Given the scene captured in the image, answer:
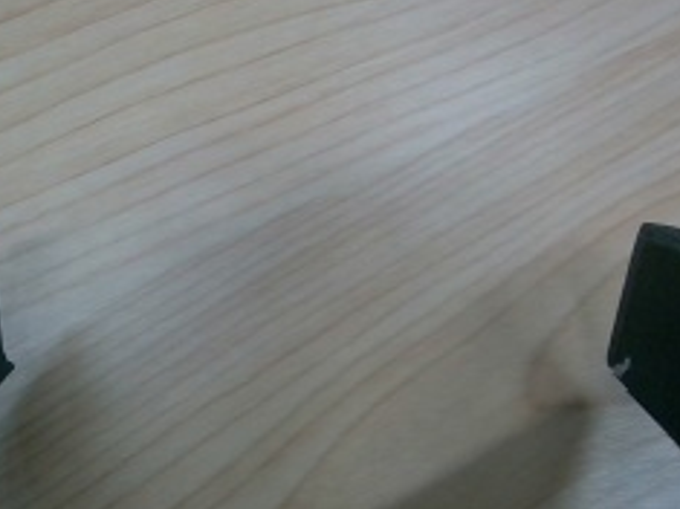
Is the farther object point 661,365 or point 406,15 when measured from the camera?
point 406,15

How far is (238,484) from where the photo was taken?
0.10 m

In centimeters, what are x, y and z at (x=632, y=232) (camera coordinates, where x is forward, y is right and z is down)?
(12.4, 5.3, -0.4)

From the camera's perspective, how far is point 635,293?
9.1 cm

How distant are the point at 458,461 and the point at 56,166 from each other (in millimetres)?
89

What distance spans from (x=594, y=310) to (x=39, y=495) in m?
0.10

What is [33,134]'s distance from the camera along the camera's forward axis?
117mm

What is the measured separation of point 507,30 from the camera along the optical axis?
0.463 feet

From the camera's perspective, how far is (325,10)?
0.452 ft

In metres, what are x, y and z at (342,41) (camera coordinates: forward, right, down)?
(0.135, 0.000, -0.046)

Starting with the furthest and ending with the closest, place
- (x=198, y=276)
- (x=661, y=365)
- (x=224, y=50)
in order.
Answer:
(x=224, y=50)
(x=198, y=276)
(x=661, y=365)

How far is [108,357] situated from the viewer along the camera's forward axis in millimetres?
102

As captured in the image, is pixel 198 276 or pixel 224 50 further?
pixel 224 50

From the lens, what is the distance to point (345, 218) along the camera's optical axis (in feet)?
0.39

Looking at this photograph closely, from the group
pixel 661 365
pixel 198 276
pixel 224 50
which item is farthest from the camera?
pixel 224 50

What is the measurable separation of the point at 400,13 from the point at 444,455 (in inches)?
3.64

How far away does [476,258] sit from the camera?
0.12 metres

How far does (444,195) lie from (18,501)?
0.294 ft

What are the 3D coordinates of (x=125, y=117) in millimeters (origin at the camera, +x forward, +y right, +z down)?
(121, -43, -28)

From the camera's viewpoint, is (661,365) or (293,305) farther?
(293,305)

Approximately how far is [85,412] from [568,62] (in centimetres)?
11.8

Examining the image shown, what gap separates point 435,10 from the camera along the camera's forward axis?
0.14 m
